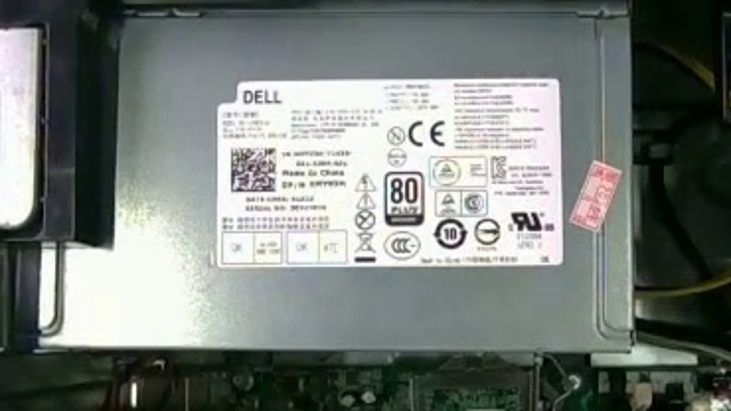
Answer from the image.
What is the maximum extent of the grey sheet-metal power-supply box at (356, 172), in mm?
113mm
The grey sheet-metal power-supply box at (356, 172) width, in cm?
8cm
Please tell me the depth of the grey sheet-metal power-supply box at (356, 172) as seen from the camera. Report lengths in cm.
18cm
